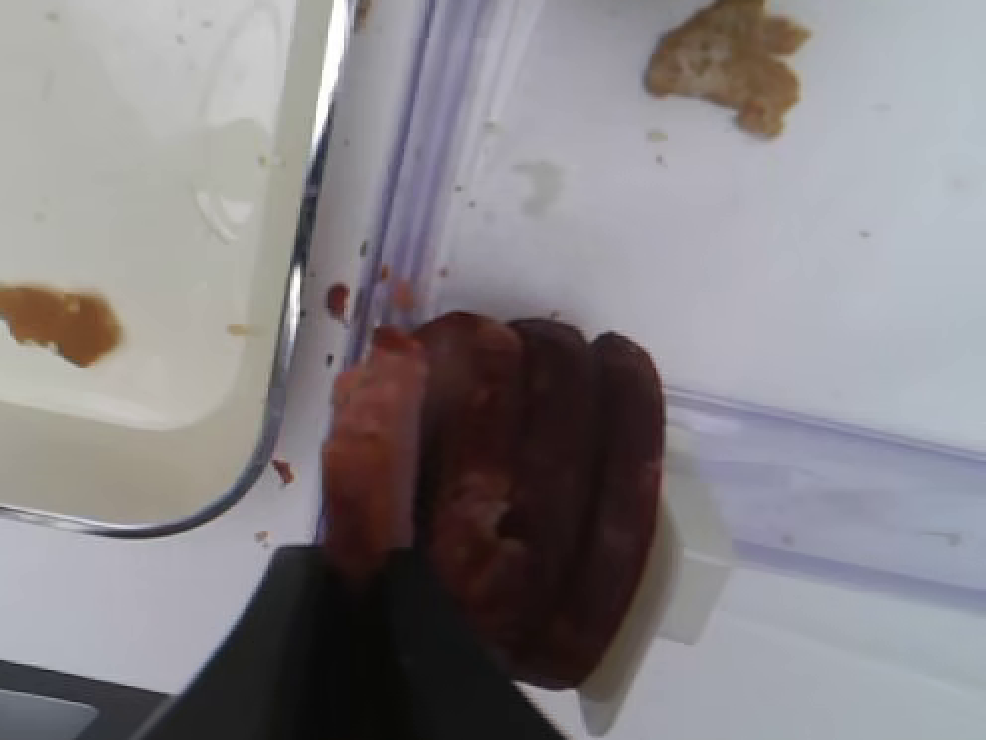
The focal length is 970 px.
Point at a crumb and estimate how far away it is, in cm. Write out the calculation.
Location: (718, 58)
Opposite edges: (673, 30), (799, 79)
Apparent size = sqrt((799 - 673)^2 + (79 - 30)^2) = 135 px
Physical size: about 2.3 cm
Depth = focal length * physical size / apparent size = 970 * 2.3 / 135 = 16.5 cm
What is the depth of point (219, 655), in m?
0.09
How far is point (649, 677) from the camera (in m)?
0.22
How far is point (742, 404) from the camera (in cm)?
19.1
